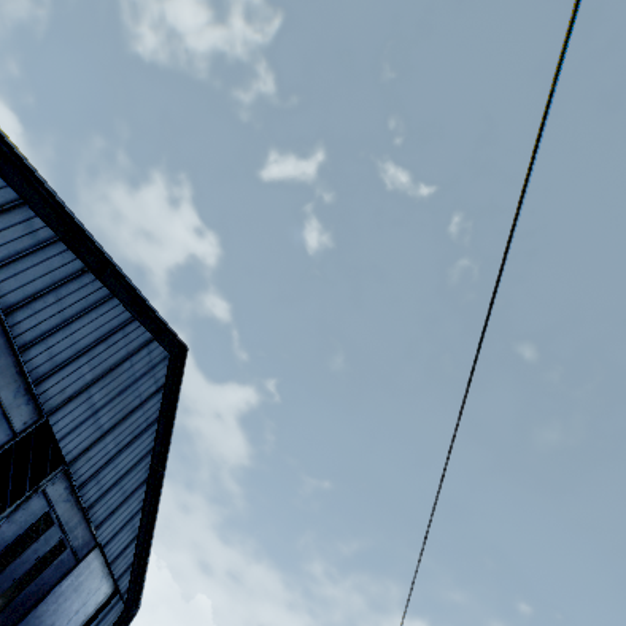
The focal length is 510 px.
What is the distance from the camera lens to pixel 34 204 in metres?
13.2

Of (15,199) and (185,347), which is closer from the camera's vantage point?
(15,199)

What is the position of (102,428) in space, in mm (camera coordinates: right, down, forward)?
(-7874, 4218, 17427)

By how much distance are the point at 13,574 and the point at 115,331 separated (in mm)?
8761

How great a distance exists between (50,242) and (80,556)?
12.0 meters

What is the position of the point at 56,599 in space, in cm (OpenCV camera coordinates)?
(-995, 1091, 1727)

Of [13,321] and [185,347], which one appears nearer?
[13,321]

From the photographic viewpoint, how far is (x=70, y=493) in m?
16.5

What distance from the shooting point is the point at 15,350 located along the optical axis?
13.4 metres

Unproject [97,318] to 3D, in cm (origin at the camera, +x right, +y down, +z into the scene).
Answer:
(-726, 22, 1608)

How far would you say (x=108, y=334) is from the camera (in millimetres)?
16687

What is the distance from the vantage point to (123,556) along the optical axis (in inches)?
802

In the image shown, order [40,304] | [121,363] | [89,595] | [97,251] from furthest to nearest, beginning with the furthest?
1. [89,595]
2. [121,363]
3. [97,251]
4. [40,304]

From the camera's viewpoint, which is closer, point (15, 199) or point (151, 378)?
point (15, 199)

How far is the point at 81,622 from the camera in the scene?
61.9 feet

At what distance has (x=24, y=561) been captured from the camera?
15303 millimetres

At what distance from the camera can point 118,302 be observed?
16.8m

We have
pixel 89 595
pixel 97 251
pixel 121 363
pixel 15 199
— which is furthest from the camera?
pixel 89 595

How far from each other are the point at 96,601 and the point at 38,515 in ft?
22.1

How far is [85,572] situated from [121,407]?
7063 millimetres

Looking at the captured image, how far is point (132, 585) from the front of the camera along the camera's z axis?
2152 cm

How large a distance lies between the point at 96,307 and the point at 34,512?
23.2 ft

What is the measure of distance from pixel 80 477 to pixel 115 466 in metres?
1.69
